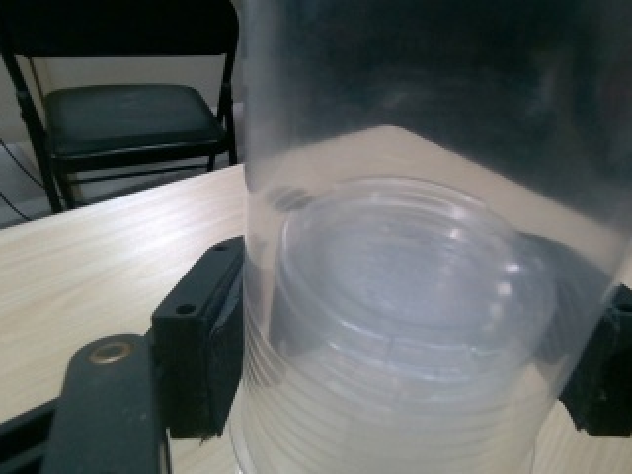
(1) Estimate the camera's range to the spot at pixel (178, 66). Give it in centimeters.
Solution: About 138.3cm.
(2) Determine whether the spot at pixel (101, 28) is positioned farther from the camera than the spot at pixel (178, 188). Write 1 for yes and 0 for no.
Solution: 1
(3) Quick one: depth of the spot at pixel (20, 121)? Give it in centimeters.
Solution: About 121.7cm.
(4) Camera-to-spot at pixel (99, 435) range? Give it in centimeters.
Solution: About 5.2cm.
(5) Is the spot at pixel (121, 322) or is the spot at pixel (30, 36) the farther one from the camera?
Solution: The spot at pixel (30, 36).
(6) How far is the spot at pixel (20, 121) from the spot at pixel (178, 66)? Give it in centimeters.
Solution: About 46.5cm.
